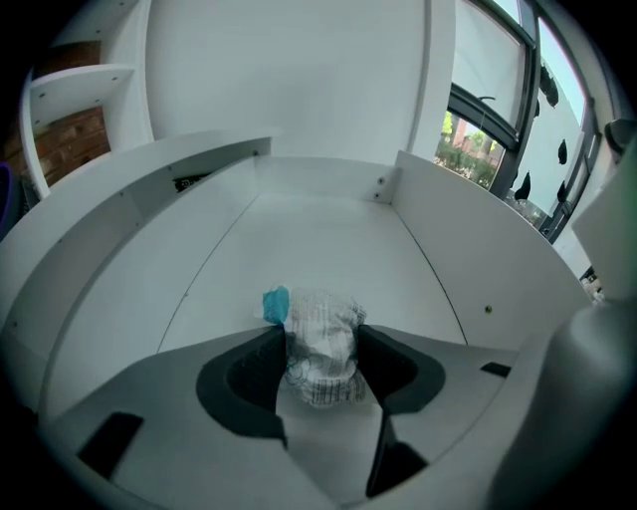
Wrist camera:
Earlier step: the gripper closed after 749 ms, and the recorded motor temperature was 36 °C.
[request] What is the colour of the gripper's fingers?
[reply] The gripper's fingers are black.
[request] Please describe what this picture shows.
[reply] A wrist-mounted or hand-held camera looks past two dark gripper fingers holding a crumpled whitish cloth-like item with a blue part, in front of a white piece of furniture, with shelves to the left and a window to the right.
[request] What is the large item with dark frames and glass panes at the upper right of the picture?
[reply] It is a window.
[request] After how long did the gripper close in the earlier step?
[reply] 749 ms
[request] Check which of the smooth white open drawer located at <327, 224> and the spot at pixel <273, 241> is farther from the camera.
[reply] The smooth white open drawer located at <327, 224>, by depth.
